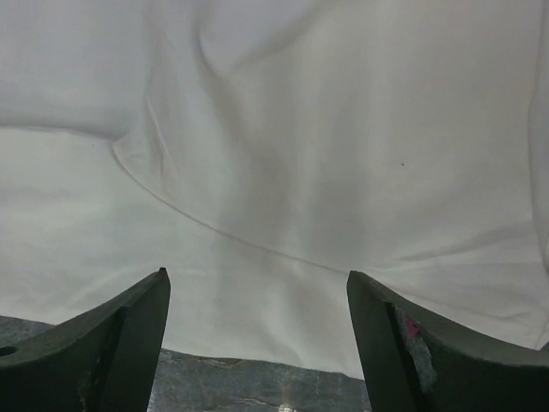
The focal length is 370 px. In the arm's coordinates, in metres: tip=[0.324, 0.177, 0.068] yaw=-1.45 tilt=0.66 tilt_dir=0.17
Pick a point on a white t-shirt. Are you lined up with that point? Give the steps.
White t-shirt: pixel (293, 142)
Spot straight below the gripper: (262, 244)
Gap right in the picture ≈ 0.016 m
Gap up in the picture ≈ 0.055 m
Picture right, in the arm's axes = (cos(yaw), sin(yaw)) = (cos(-1.45), sin(-1.45)) = (0.121, -0.993)
Picture up, in the arm's axes = (-sin(yaw), cos(yaw)) = (0.993, 0.121)
Move = gap right × picture right + gap up × picture up = 0.016 × (0.121, -0.993) + 0.055 × (0.993, 0.121) = (0.057, -0.009) m
Goal = tip + move = (0.324, 0.177) + (0.057, -0.009) = (0.381, 0.168) m
Distance to move = √(0.057² + (-0.009)²) = 0.058 m
Lined up (within 0.02 m)? 0.058 ≥ 0.02, so no
